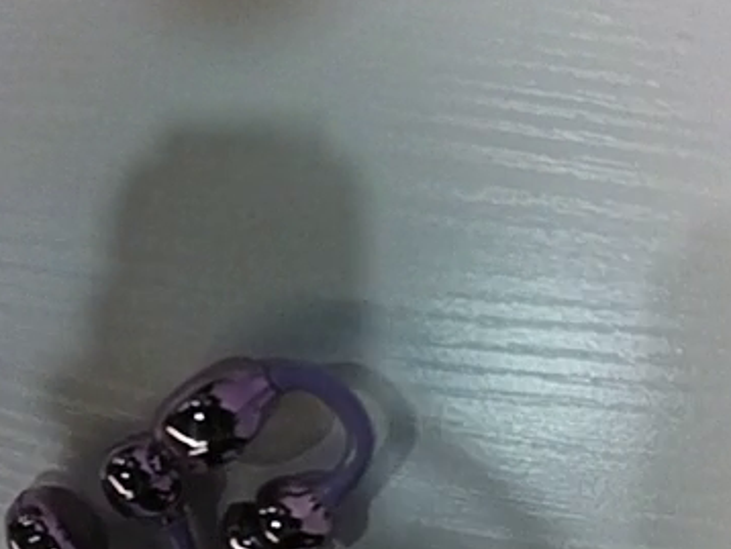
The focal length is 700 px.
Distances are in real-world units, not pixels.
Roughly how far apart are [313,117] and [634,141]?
4.9 centimetres

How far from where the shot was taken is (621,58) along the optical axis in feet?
0.332

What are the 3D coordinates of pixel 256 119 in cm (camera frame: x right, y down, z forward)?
(-1.6, -2.3, 10.3)

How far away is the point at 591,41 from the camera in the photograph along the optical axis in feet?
0.333

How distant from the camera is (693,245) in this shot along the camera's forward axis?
9.9cm

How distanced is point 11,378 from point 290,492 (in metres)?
0.049

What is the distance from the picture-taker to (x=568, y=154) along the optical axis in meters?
0.100

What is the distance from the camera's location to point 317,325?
10.0 cm

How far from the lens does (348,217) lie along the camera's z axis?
10.1cm

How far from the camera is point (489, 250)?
0.100 metres

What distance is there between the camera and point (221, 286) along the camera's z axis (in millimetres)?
101

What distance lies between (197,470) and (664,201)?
8.0 cm

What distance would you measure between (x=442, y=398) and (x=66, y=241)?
6.2 cm

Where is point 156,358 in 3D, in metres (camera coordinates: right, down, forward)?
(-0.031, 0.012, 0.100)
